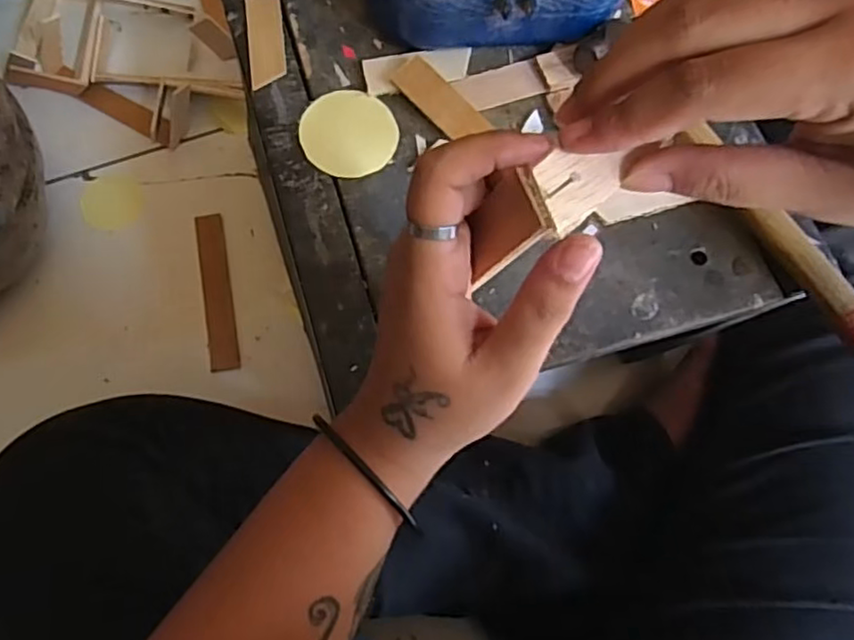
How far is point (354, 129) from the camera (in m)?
0.363
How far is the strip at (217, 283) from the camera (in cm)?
54.4
